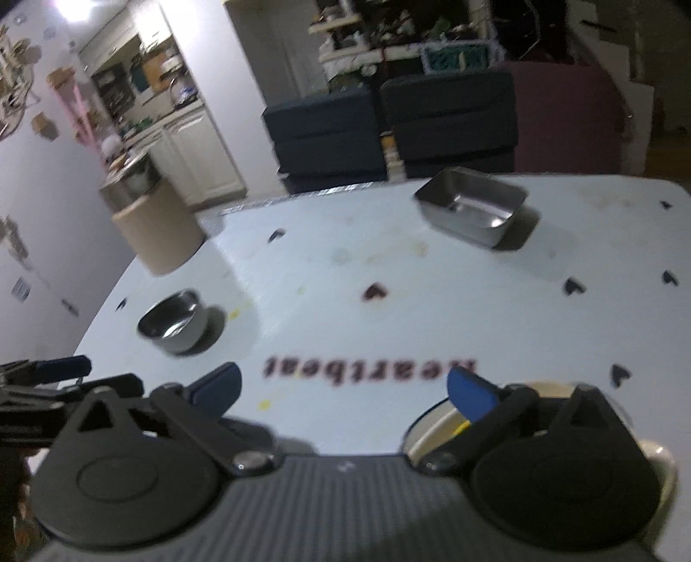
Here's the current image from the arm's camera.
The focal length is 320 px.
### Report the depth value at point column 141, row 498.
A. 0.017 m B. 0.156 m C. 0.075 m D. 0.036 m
D

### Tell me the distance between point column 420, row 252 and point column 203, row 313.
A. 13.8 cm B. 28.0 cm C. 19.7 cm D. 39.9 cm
B

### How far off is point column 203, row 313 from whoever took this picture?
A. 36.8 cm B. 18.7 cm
A

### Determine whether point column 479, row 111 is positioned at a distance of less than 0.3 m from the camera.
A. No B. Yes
A

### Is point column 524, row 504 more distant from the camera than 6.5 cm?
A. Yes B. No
B

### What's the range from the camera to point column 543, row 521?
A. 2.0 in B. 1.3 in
B

